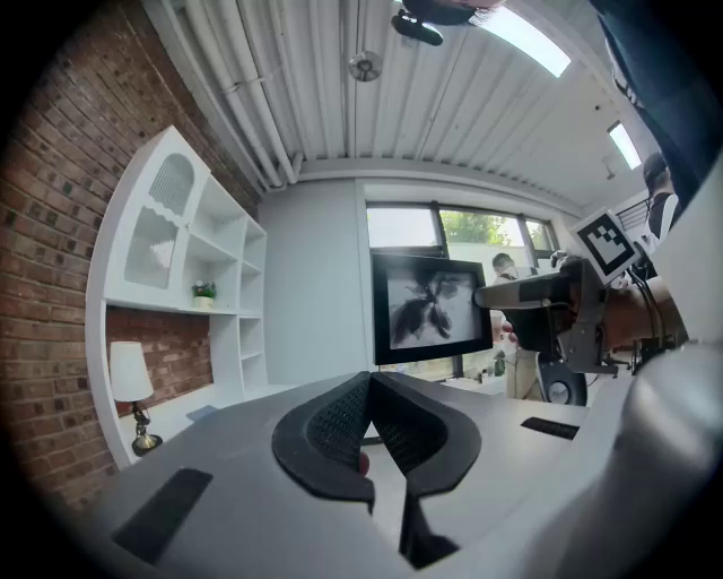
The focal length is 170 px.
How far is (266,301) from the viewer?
1.47 m

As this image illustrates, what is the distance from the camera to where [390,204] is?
2.01 meters

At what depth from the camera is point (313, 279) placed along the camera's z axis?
1.52m

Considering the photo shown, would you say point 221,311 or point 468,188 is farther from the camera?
point 468,188

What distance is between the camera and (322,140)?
1.37 metres

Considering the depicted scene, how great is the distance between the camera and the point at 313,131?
1.24 meters

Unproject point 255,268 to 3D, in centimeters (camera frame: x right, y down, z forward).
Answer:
(-76.8, -13.4, 108.3)

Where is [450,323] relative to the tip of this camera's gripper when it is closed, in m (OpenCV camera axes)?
(0.086, -0.013, 0.066)

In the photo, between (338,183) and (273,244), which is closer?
(273,244)

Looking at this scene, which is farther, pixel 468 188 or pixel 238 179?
pixel 468 188

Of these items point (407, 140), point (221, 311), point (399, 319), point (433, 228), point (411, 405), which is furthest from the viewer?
point (433, 228)

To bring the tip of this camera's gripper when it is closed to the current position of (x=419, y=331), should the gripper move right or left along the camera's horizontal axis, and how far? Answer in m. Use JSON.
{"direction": "right", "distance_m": 0.048}

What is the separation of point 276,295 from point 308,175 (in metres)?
1.28

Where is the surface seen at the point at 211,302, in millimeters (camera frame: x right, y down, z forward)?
(-872, 85, 781)

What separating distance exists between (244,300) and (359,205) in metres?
1.38

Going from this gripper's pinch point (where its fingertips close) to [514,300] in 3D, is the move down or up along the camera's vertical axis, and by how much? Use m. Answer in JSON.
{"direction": "up", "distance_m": 0.040}

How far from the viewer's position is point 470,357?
173.0 centimetres

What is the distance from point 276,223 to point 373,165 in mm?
1193

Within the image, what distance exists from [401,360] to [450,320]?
7.1cm

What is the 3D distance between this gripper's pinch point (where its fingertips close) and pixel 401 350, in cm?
5.8

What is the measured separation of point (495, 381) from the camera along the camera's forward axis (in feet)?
4.70

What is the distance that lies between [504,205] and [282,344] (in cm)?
337.2

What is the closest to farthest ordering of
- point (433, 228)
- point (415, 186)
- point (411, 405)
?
point (411, 405), point (415, 186), point (433, 228)

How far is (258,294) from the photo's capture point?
44.82 inches

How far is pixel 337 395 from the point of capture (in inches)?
2.91

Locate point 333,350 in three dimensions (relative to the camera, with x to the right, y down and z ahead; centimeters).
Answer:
(-27.2, 54.5, 142.9)

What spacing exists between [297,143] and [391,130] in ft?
3.05
